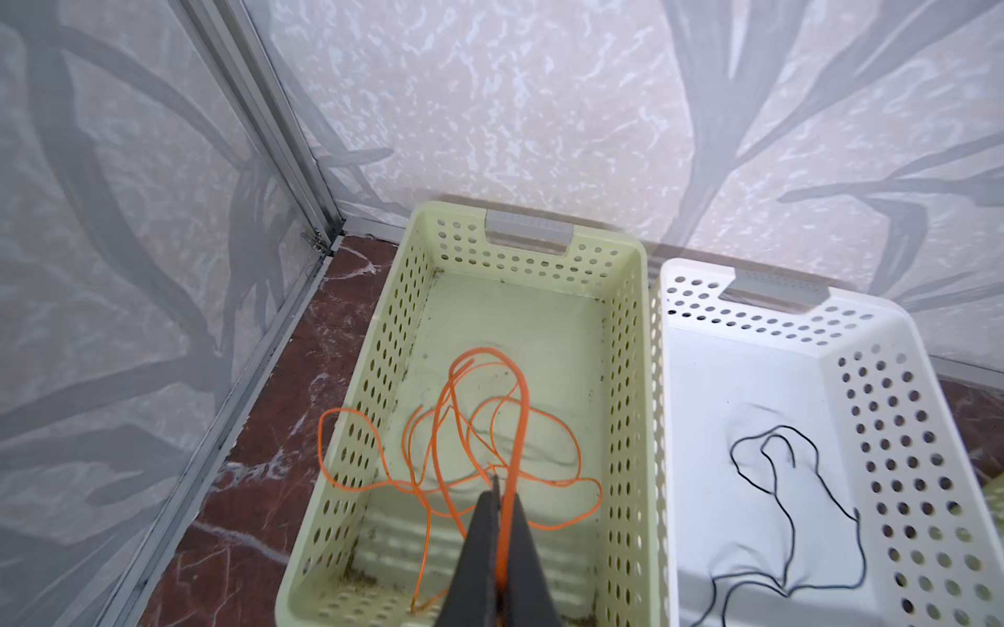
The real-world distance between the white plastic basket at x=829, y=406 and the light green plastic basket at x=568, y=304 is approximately 26 cm.
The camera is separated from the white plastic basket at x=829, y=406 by 33 cm.
